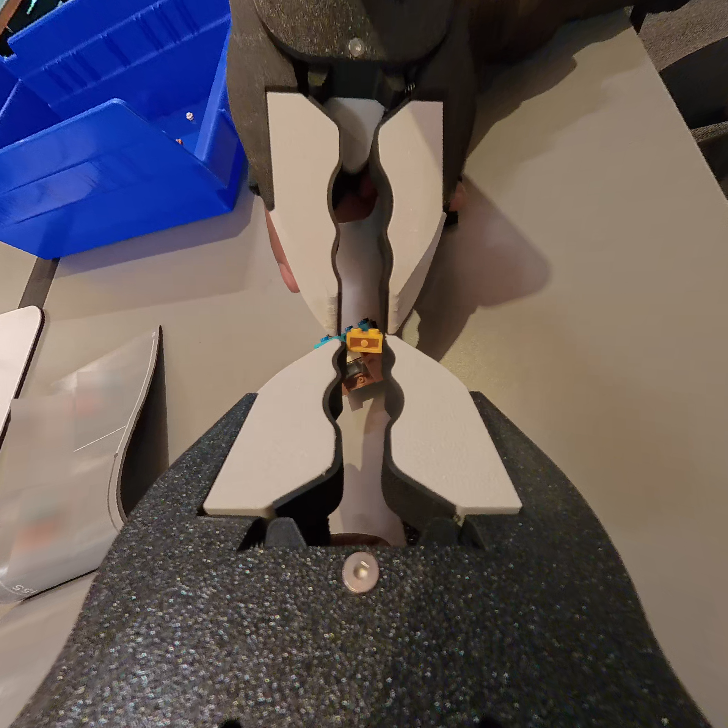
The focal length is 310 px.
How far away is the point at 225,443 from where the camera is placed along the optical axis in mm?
78

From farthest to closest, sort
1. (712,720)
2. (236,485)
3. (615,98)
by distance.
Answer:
(615,98) > (712,720) > (236,485)

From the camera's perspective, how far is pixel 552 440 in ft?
0.49

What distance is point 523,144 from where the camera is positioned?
8.24 inches

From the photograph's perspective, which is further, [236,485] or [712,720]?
[712,720]

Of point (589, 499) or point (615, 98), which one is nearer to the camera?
point (589, 499)

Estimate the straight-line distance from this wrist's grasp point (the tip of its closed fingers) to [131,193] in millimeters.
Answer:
263

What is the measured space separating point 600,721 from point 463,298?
0.18 meters

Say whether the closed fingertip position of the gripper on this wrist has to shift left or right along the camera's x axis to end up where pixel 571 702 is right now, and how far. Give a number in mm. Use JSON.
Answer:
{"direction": "right", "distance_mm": 26}

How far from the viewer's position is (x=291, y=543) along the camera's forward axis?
0.187ft

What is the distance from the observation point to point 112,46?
0.32 m

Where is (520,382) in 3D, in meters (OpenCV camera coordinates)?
(0.084, 0.010, 0.164)

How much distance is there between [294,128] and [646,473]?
206mm

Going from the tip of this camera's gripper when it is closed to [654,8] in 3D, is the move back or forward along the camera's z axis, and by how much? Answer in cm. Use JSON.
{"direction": "forward", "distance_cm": 7.3}

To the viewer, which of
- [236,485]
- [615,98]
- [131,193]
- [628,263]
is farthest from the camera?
[131,193]

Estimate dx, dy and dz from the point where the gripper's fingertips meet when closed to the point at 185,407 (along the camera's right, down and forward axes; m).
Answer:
(-0.134, 0.042, 0.085)

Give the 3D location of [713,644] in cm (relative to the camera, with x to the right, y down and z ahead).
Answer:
(13.1, 10.5, 11.5)

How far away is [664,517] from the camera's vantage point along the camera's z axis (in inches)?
5.11

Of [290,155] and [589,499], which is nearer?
[290,155]

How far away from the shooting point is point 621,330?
0.16 m

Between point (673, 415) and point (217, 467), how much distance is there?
18.8 centimetres

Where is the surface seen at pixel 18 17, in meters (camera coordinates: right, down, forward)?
(-1.799, -1.804, 1.591)

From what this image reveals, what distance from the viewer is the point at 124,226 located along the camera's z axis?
0.30 m

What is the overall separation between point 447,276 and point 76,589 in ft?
0.99

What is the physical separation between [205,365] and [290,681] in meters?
0.23

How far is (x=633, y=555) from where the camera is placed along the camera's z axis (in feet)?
0.42

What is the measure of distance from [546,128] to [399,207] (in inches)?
6.64
